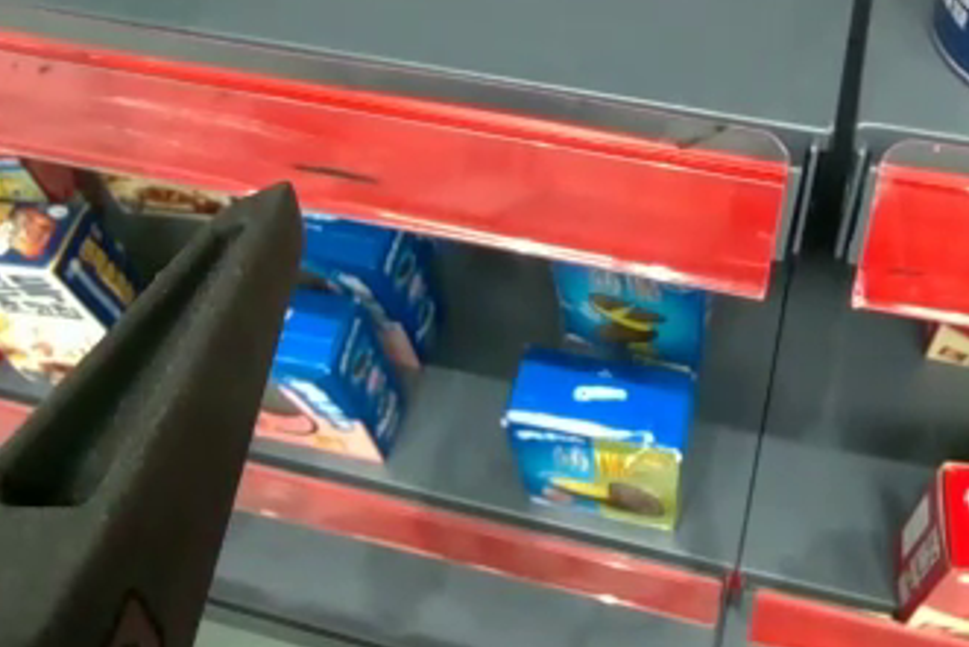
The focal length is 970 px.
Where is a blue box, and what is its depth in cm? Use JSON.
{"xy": [595, 420], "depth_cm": 51.0}
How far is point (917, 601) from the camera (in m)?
0.534
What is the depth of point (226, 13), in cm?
28.4
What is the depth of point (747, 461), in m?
0.626
